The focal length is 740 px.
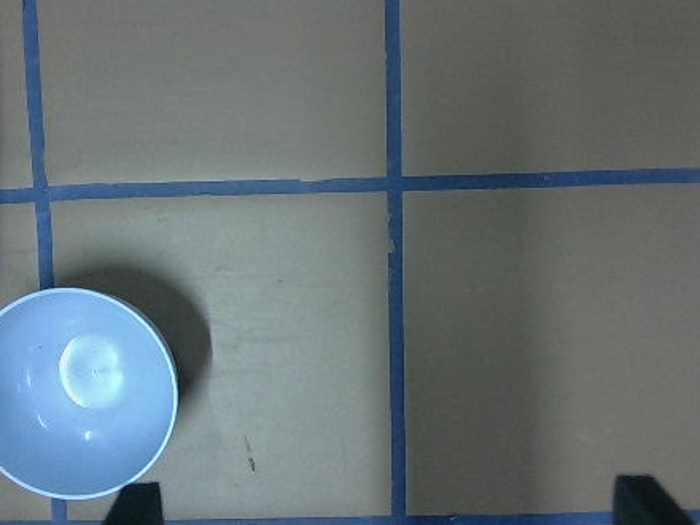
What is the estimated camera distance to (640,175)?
0.500m

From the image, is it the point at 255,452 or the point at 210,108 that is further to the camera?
the point at 255,452

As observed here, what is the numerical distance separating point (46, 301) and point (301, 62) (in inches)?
8.96

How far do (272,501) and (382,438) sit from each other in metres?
0.090

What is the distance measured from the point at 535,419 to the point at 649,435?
0.080 metres

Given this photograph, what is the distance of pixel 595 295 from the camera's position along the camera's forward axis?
511 millimetres

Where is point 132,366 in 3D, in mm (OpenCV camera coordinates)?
(-150, 72, 508)

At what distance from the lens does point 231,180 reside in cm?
49.7

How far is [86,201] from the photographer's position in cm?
49.8

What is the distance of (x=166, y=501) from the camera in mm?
527

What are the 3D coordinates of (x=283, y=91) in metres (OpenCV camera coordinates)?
(-0.044, -0.115, 0.489)

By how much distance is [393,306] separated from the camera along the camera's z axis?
51.0cm

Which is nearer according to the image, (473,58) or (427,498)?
(473,58)

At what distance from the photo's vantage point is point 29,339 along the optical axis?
0.486 m

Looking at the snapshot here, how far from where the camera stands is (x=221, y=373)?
51.5 centimetres

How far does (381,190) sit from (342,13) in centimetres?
12.0

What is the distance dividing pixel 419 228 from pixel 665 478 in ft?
0.808

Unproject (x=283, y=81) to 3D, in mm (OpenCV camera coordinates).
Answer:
(-44, -121, 488)

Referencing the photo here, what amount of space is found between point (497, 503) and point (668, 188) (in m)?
0.247

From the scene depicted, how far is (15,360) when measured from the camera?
486 mm
